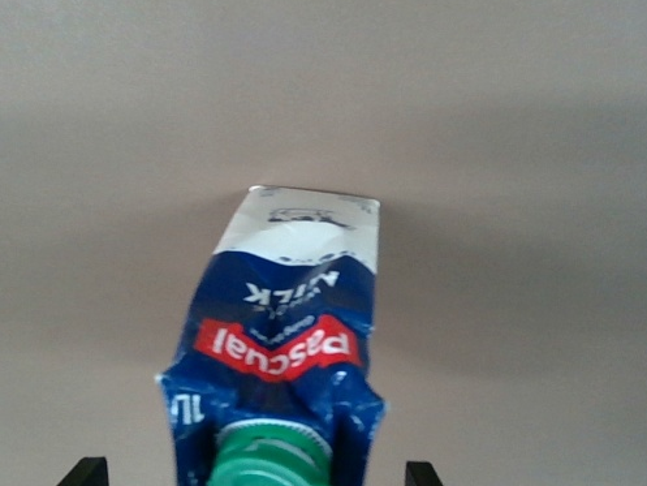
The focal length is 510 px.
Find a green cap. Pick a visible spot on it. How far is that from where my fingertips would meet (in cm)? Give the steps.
Where the fingertips would meet: pixel (261, 473), depth ~ 16.4 cm
Green cap: pixel (270, 477), depth ~ 12.3 cm
Ahead = object depth - fingertip depth = 12.3 - 16.4 = -4.1 cm
Right of the fingertips ~ 0.5 cm
Down from the fingertips ~ -1.4 cm
Total distance = sqrt(ahead**2 + right**2 + down**2) = sqrt((-4.1)**2 + 0.5**2 + (-1.4)**2) = 4.4 cm
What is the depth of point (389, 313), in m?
0.320
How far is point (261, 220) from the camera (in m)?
0.224
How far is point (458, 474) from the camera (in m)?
0.372
